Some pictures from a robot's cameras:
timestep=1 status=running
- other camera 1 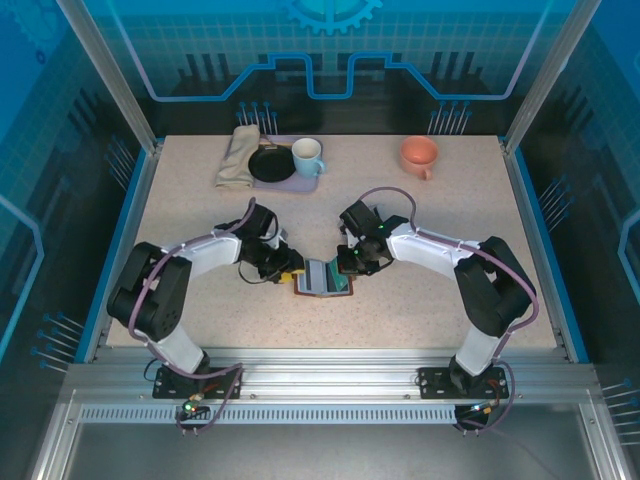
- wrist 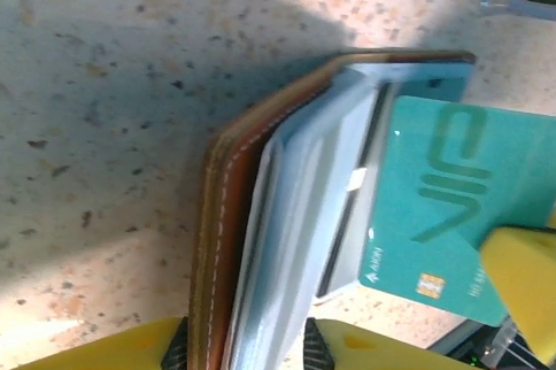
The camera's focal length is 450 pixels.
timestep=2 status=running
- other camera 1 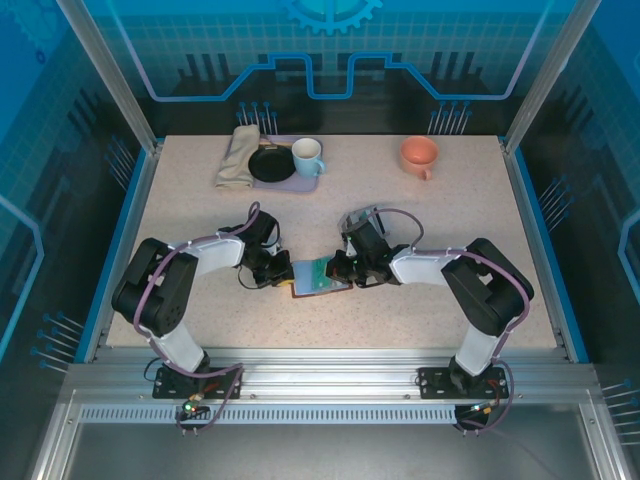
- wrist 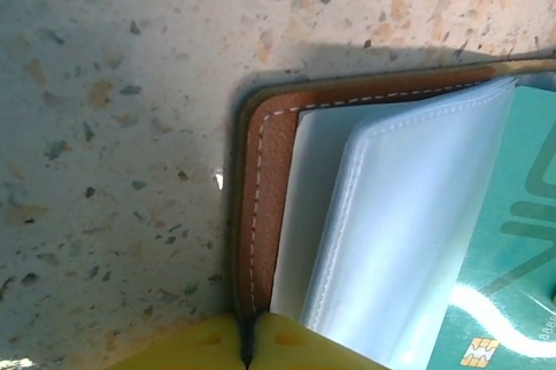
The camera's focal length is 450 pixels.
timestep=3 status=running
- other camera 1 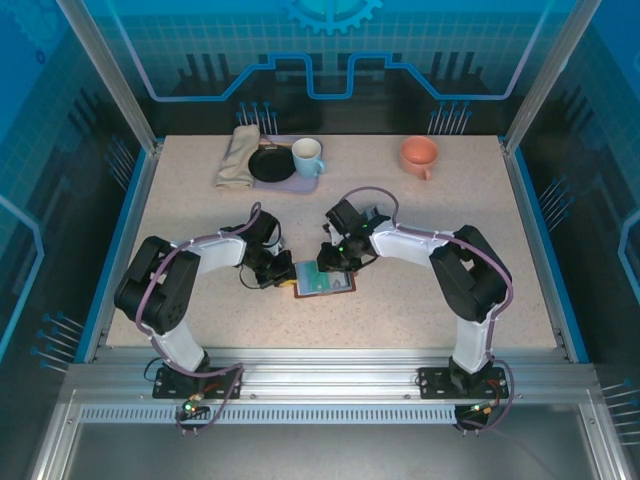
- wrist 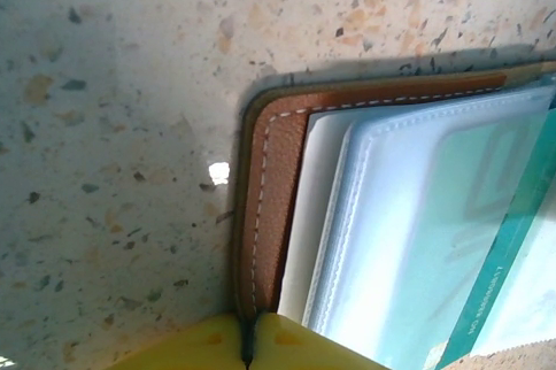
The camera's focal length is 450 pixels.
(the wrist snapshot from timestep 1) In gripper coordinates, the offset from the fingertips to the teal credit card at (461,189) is 3 inches to the right, 0 inches up and 3 inches forward.
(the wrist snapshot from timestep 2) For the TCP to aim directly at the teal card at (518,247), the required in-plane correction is 3 inches to the right and 0 inches up.
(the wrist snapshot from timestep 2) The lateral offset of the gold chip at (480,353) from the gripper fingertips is 3 inches to the right.
